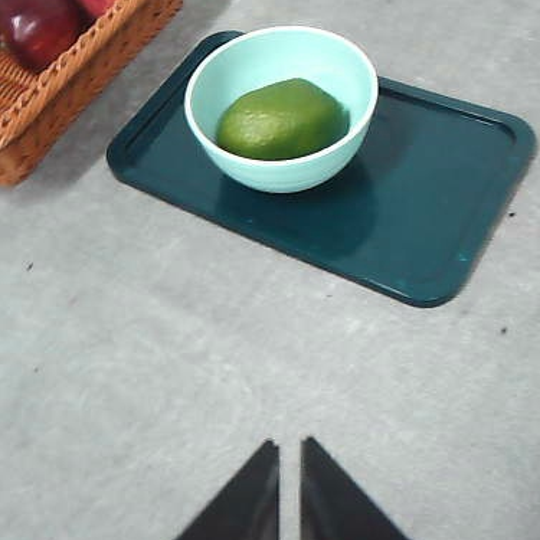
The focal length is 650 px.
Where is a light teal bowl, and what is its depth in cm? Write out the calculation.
Pixel: (261, 58)
Endpoints: (192, 77), (364, 134)
Size in pixels = √((364 − 192)² + (134 − 77)²) = 181 px
Real size ≈ 11.5 cm
Depth = focal length × real size ÷ size in pixels = 650 × 11.5 ÷ 181 = 41.3 cm
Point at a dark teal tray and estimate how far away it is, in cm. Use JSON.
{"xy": [401, 223], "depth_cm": 41.7}
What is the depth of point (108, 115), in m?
0.499
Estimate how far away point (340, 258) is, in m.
0.407
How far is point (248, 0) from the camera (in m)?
0.555
